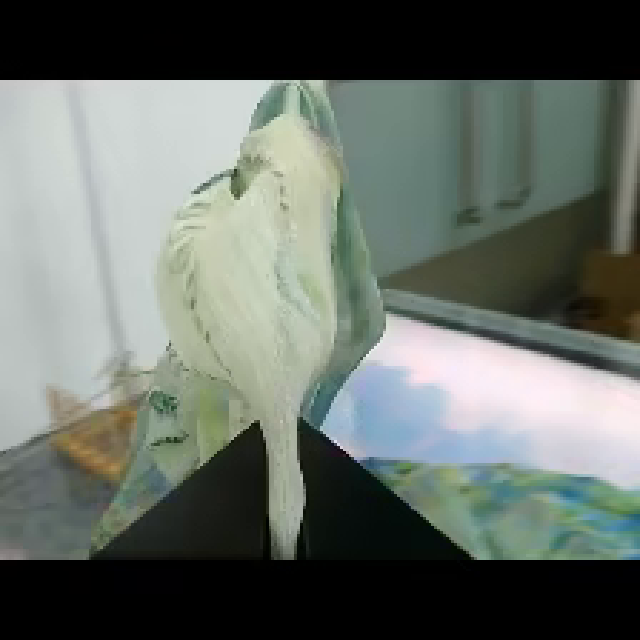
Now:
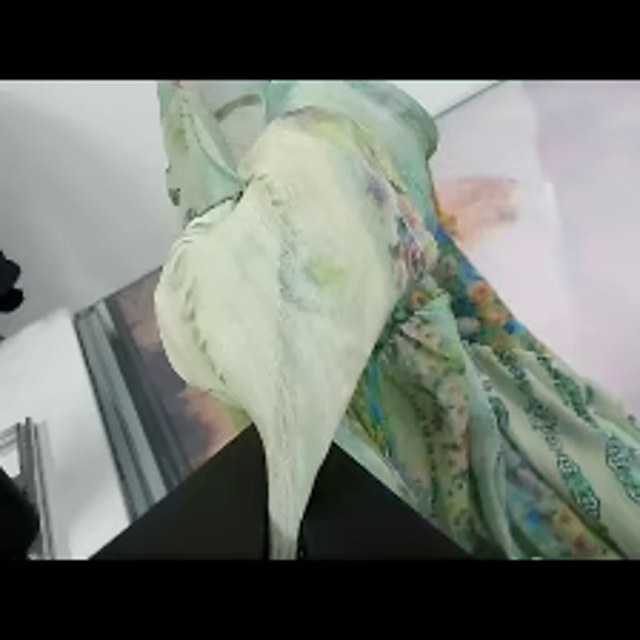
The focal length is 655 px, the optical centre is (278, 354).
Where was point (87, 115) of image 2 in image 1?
out of view
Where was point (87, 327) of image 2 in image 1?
out of view
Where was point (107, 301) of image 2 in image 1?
out of view
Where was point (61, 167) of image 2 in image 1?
out of view
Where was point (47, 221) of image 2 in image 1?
out of view
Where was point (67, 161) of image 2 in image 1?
out of view
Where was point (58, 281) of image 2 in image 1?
out of view
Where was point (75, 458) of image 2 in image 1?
out of view
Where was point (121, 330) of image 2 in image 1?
out of view
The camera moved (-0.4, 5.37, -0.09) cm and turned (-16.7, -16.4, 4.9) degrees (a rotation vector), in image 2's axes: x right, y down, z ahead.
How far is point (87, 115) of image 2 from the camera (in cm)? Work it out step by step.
Match in image 1: out of view, so can't triangulate
Depth: about 100.9 cm
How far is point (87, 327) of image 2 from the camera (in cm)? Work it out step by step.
Match in image 1: out of view, so can't triangulate
Depth: about 106.0 cm
